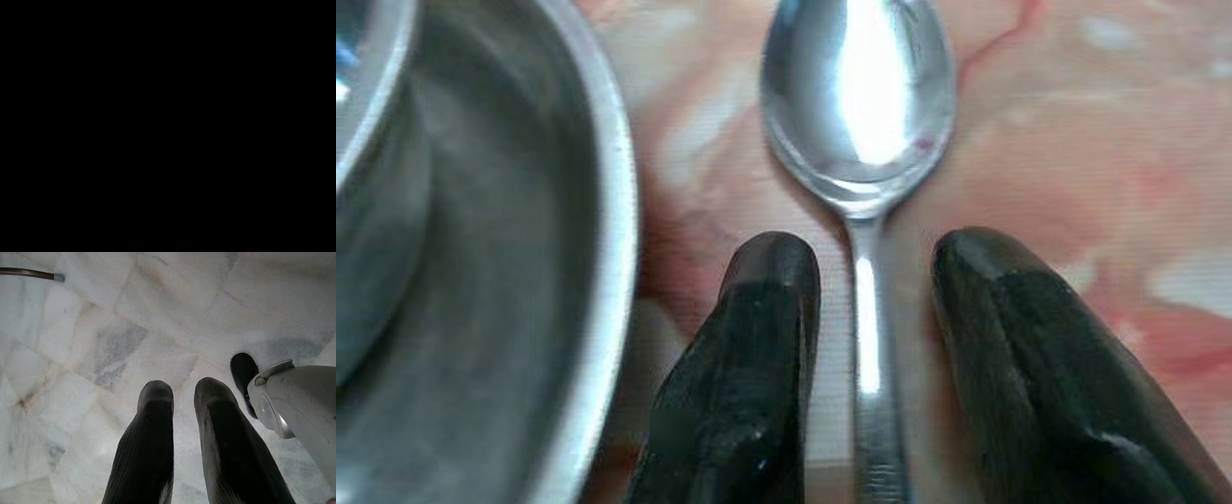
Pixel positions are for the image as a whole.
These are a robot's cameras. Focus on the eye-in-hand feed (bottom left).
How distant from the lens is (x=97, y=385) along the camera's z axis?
76.6 centimetres

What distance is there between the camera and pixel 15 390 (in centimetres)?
87.9

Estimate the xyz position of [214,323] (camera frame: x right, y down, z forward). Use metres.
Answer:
(0.133, -0.161, 0.641)

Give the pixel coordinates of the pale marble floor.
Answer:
(79, 357)

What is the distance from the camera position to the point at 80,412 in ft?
2.631

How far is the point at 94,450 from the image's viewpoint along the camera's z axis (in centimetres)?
81.0

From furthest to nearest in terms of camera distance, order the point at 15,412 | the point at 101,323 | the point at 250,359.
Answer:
the point at 15,412 → the point at 101,323 → the point at 250,359

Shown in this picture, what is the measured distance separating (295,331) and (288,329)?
18 millimetres

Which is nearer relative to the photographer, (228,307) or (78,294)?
(228,307)

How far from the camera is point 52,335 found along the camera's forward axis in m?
0.797

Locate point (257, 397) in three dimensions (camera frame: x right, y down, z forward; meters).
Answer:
(0.140, 0.031, 0.343)

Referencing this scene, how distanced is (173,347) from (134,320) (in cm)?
15.7

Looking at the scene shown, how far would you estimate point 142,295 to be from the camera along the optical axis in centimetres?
68.5

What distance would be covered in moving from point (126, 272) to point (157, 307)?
0.156 metres

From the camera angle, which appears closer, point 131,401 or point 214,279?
point 214,279

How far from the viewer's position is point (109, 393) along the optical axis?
2.484ft

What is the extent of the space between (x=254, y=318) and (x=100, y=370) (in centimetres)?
52.1

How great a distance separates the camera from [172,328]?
672 millimetres
